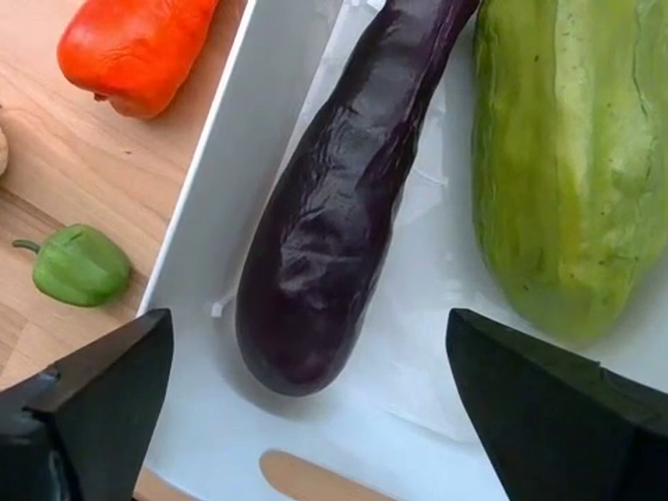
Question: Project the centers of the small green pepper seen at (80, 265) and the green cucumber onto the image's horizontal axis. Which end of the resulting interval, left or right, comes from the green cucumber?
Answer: Right

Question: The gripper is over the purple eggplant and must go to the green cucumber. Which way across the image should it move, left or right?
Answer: Right

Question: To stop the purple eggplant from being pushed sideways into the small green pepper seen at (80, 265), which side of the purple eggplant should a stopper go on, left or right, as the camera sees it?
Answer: Left

